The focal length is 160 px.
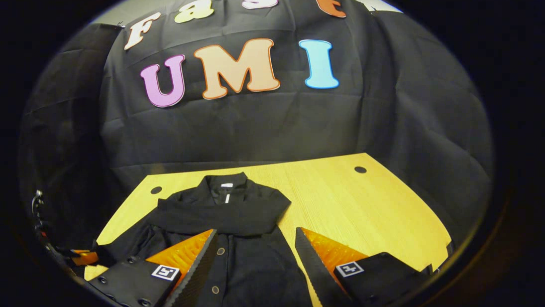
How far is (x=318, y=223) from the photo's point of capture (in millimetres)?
368

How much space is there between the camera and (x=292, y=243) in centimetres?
31.0

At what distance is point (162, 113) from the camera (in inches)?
26.44

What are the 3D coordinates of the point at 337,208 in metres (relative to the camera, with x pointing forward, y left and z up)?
(0.414, -0.188, -0.167)

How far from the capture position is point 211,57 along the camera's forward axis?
58.3 cm

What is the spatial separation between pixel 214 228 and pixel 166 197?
0.885ft

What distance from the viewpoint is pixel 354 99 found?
0.685m

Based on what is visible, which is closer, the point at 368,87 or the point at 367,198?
the point at 367,198

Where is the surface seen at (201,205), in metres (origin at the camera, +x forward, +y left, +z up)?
(0.410, 0.199, -0.162)

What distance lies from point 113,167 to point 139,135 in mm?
427

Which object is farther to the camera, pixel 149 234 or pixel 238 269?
pixel 149 234

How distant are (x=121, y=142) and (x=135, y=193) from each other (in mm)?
537

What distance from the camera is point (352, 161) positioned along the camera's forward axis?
680 mm

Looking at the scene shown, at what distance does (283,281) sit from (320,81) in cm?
80.4

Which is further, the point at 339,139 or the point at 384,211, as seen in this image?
the point at 339,139

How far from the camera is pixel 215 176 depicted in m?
0.565

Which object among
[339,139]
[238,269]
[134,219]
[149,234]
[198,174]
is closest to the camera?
[238,269]

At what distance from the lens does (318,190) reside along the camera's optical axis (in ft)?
1.644

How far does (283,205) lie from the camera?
43.1 centimetres

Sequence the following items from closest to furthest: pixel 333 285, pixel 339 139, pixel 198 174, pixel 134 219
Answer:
1. pixel 333 285
2. pixel 134 219
3. pixel 198 174
4. pixel 339 139

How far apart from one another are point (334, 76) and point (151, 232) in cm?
95.1

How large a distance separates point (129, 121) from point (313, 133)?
1.016 meters

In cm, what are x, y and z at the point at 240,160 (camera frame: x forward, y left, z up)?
(79.7, 15.5, -3.5)
